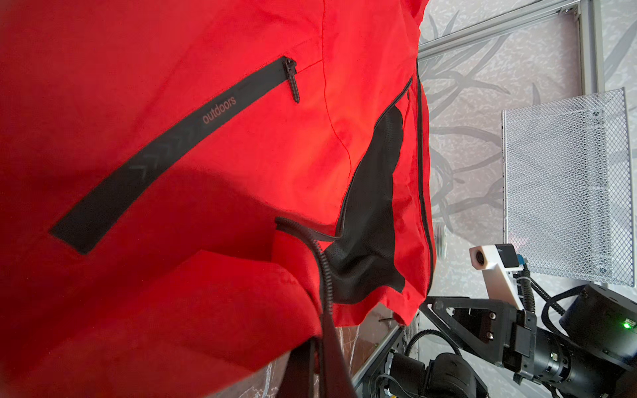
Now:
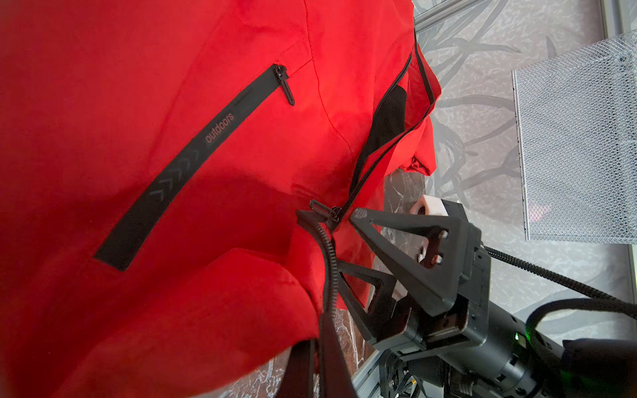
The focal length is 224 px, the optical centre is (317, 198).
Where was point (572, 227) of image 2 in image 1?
[544, 260]
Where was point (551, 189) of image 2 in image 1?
[528, 222]
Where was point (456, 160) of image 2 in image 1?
[444, 185]
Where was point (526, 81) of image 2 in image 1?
[513, 121]
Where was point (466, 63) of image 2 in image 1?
[460, 96]
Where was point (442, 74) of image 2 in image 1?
[437, 102]
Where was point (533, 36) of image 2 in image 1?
[522, 81]
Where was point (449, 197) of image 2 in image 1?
[435, 220]
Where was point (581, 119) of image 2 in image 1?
[557, 162]
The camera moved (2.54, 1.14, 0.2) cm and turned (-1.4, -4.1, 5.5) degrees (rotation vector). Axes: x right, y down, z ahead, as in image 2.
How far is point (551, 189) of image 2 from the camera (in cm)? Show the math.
Match in image 1: (528, 222)
Lens distortion: small
Corrected for the turn = (528, 222) rotated by (1.4, 4.1, -5.5) degrees = (561, 195)
Disparity in x = 561 - 551 = 10 px
Pixels from centre = 561 - 317 = 244 px
Depth = (focal length * move right - pixels from centre * move ahead) / disparity = (224 * 2.54 - 244 * 0.2) / 10 = (568.96 - 48.8) / 10 = 520.16 / 10 = 52.0 cm
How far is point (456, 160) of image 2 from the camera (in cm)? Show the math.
Match in image 1: (444, 185)
Lens distortion: small
Corrected for the turn = (444, 185) rotated by (1.4, 4.1, -5.5) degrees = (464, 165)
Disparity in x = 464 - 456 = 8 px, too small to triangulate
Depth ≈ 64.9 cm
